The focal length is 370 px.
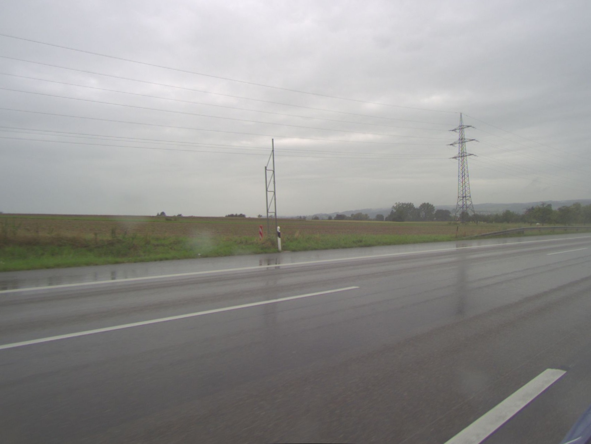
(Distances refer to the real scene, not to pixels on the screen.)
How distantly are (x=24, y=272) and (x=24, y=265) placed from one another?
821 mm

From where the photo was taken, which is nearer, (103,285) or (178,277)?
(103,285)

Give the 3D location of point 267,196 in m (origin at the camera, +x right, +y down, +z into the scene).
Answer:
(-1.31, -1.19, 17.74)

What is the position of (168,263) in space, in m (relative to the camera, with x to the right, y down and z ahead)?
(-4.04, 1.26, 11.94)

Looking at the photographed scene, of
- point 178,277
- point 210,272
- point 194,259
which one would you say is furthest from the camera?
point 194,259

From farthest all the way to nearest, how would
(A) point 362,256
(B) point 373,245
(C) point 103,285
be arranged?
1. (B) point 373,245
2. (A) point 362,256
3. (C) point 103,285

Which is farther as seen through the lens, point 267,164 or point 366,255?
point 267,164

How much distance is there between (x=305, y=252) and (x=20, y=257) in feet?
31.9

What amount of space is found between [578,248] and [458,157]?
20.2 metres

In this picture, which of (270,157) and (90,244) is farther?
(270,157)

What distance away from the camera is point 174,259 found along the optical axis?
12988mm

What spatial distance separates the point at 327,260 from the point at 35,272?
8.44 m

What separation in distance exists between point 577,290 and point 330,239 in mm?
13485

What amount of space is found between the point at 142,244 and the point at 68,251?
2929 mm

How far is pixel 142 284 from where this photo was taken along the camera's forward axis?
8.36 metres

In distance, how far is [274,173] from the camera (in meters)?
17.9

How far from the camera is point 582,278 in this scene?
8.91m

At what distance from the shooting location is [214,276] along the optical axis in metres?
9.34

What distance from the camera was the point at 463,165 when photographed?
2155mm

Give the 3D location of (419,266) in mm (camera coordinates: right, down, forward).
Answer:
(3768, 1309, 10958)

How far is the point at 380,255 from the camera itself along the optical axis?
47.8ft

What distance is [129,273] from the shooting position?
371 inches

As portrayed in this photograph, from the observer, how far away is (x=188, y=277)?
904 cm
